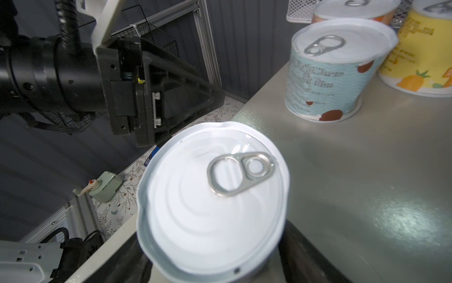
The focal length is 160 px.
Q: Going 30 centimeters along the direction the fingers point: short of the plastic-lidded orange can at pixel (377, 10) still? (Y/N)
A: N.
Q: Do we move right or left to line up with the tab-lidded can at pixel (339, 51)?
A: Right.
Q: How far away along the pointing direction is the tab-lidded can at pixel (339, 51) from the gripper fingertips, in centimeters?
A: 8.1 centimeters.
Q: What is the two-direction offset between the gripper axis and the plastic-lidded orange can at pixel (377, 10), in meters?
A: 0.158 meters to the right, 0.122 meters up.
